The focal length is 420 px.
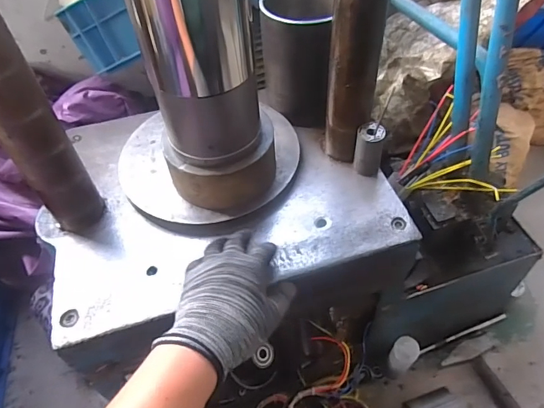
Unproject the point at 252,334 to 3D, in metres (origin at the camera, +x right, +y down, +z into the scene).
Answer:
(-0.017, 0.119, 0.399)

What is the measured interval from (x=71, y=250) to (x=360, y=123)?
422mm

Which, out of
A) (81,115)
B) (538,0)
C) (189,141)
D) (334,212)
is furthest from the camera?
(81,115)

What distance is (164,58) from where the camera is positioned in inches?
16.96

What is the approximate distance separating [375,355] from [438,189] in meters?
0.348

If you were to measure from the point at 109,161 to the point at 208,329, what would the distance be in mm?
390

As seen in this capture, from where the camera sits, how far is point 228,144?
20.00 inches

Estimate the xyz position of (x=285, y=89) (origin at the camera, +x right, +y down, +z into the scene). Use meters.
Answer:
(0.022, -0.178, 0.641)

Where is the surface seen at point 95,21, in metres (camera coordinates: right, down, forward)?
(-0.289, -0.302, 0.689)

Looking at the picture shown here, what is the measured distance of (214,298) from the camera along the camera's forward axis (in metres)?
0.408

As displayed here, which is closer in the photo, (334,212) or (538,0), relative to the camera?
(334,212)

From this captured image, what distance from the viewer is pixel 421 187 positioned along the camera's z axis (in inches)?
27.66

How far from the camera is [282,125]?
66.0 cm

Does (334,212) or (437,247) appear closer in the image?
(334,212)

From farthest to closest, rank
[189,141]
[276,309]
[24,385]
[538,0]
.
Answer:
[24,385] → [538,0] → [189,141] → [276,309]

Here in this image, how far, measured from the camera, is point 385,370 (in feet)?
2.777

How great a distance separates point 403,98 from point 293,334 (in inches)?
19.56

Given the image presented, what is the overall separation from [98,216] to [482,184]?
21.96 inches

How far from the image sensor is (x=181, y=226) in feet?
1.858

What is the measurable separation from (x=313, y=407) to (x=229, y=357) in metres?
0.492

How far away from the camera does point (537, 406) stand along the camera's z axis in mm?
811

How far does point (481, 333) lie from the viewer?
34.24 inches

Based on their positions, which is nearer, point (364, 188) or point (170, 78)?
point (170, 78)
